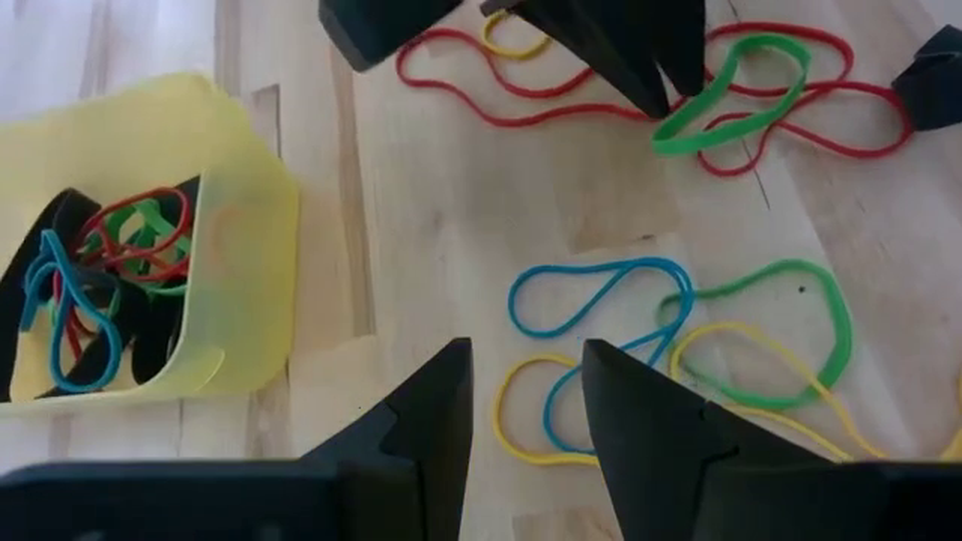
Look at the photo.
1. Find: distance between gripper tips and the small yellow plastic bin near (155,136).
It measures 210 millimeters.
